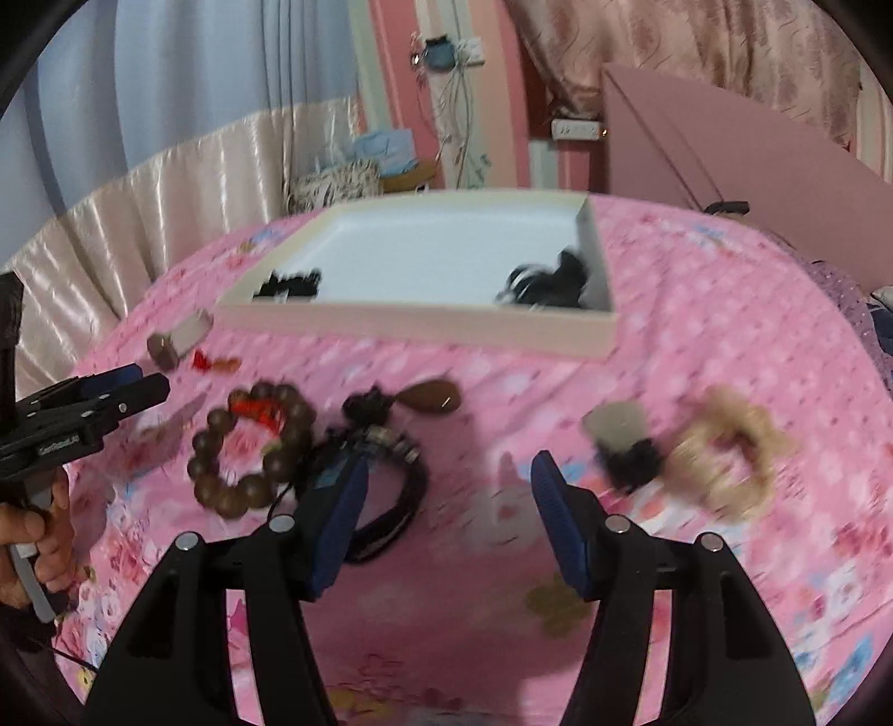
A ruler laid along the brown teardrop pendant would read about 31 mm.
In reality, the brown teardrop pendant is 21 mm wide.
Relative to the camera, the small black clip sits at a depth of 133 mm.
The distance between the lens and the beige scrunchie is 132 mm.
